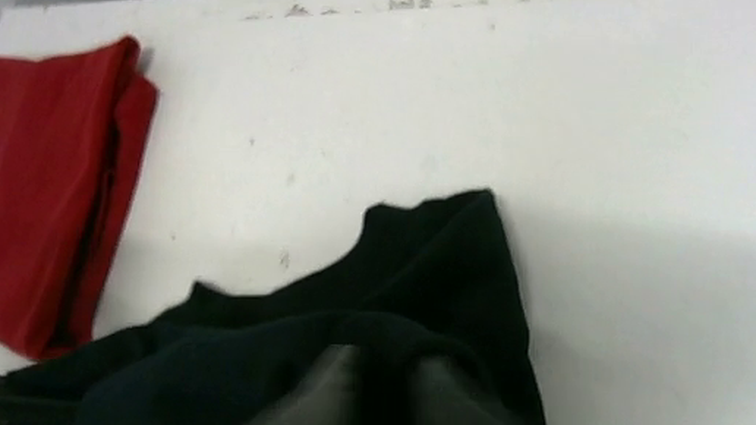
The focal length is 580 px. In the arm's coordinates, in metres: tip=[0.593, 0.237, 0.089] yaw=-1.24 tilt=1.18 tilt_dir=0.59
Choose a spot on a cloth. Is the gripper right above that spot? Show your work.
Cloth: at (37, 183)
Going straight down, the gripper lands at: (495, 384)
Offset right in the picture ≈ -0.321 m
Offset up in the picture ≈ 0.155 m
Picture right, in the arm's axes = (cos(yaw), sin(yaw)) = (cos(-1.24), sin(-1.24)) = (0.325, -0.946)
Picture up, in the arm's axes = (-sin(yaw), cos(yaw)) = (0.946, 0.325)
Move = offset right × picture right + offset up × picture up = -0.321 × (0.325, -0.946) + 0.155 × (0.946, 0.325) = (0.042, 0.354) m
Target = tip + move = (0.593, 0.237) + (0.042, 0.354) = (0.635, 0.591) m
Length of the move = √(0.042² + 0.354²) = 0.356 m
Lined up (within 0.02 m)? 0.356 ≥ 0.02, so no
